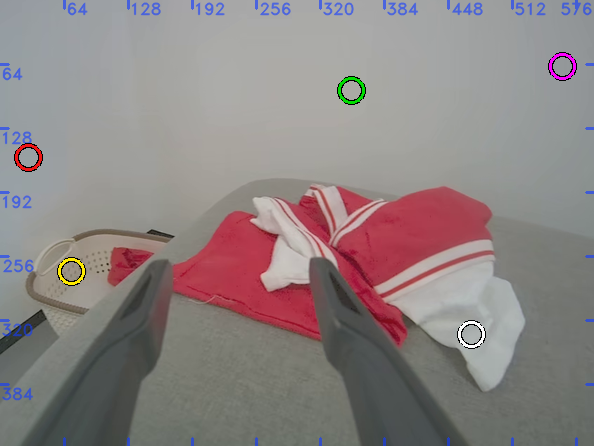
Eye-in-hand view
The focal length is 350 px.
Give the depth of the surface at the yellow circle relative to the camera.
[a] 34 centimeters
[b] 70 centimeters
[b] 70 centimeters
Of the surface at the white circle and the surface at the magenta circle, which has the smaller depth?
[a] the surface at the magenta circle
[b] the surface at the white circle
[b] the surface at the white circle
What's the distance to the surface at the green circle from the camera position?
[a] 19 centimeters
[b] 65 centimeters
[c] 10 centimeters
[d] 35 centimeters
[b] 65 centimeters
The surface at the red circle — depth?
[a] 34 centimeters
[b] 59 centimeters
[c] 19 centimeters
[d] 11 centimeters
[b] 59 centimeters
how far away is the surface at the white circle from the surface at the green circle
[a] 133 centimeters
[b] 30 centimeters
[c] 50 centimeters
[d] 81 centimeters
[c] 50 centimeters
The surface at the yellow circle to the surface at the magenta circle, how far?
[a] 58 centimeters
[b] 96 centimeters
[b] 96 centimeters
